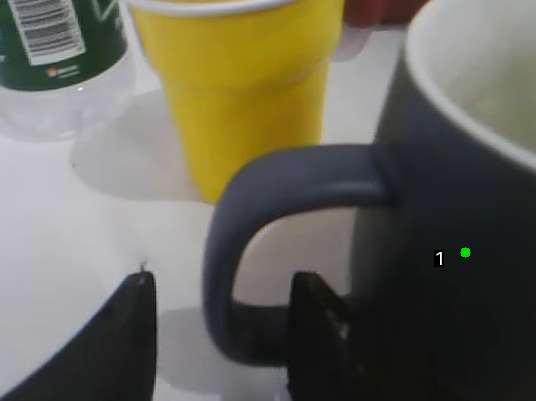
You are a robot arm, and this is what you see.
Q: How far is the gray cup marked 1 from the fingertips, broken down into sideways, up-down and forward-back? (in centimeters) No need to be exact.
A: right by 4 cm, up by 3 cm, back by 2 cm
